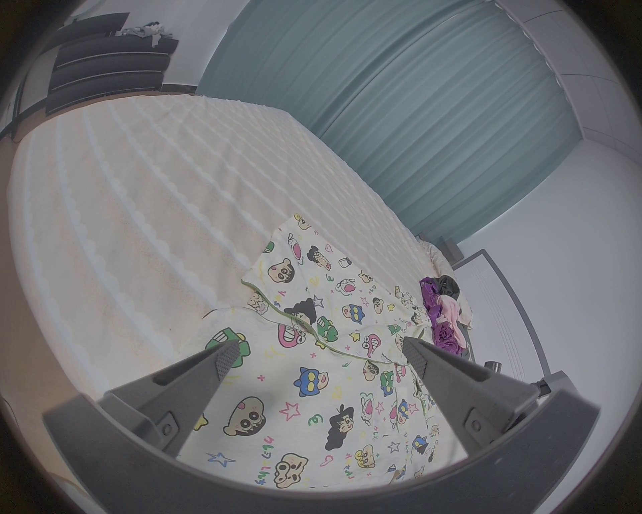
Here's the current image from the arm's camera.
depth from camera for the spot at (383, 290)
Roughly 43.8cm
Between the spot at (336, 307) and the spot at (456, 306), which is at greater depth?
The spot at (456, 306)
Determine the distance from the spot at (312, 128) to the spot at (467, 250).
Roughly 187.7cm
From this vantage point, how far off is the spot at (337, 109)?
Roughly 116.2cm
